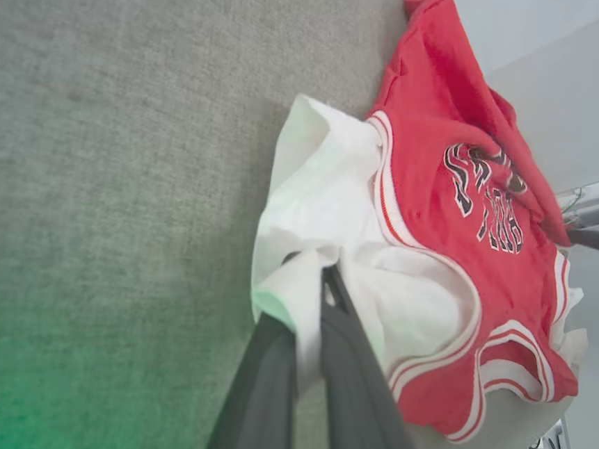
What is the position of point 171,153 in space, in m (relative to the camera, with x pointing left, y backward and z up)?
(0.044, -0.117, 0.024)

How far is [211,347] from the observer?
0.118 meters

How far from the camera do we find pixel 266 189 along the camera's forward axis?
0.454 ft

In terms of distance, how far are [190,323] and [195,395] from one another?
0.076 ft

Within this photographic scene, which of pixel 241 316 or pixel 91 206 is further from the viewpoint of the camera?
pixel 241 316

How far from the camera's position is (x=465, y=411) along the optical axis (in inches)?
7.48

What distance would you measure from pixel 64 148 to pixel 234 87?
66 mm

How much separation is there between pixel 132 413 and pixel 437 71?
269mm

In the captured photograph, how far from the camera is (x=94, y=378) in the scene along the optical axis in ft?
0.318

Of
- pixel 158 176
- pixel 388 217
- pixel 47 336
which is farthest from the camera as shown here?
pixel 388 217

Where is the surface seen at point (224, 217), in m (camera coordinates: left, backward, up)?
(0.027, -0.125, 0.003)

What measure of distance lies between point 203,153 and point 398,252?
0.322 feet

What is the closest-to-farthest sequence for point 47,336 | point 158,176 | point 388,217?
point 47,336 → point 158,176 → point 388,217

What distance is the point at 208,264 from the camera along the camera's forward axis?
120 millimetres

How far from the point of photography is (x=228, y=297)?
12.3cm

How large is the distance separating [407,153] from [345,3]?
10.8 cm

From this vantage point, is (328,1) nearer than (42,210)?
No

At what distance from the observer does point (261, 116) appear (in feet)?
0.471

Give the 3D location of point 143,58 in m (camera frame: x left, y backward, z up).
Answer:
(0.054, -0.117, 0.058)

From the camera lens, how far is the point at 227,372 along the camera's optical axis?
121 mm

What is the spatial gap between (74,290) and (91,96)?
0.191 feet

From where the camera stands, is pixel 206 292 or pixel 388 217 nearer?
pixel 206 292

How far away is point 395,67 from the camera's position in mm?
208
